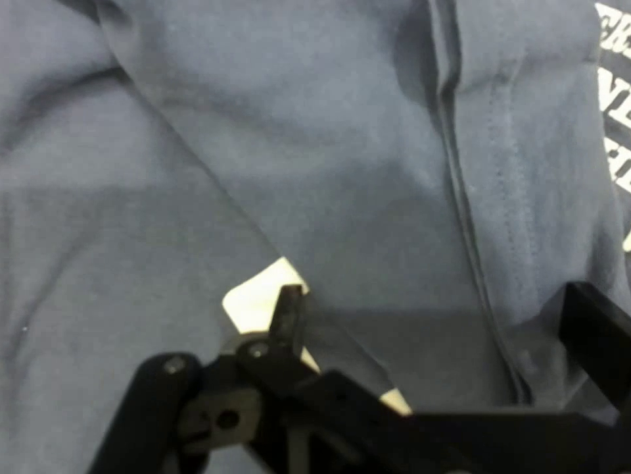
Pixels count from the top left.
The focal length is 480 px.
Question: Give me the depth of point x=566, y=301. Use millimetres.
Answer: 143

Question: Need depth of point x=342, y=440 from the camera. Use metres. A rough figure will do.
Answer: 0.08

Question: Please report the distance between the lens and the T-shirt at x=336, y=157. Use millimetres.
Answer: 141

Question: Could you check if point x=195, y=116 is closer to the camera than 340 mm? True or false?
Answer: true

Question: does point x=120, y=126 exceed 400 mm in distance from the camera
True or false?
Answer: false

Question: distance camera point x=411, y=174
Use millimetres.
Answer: 139

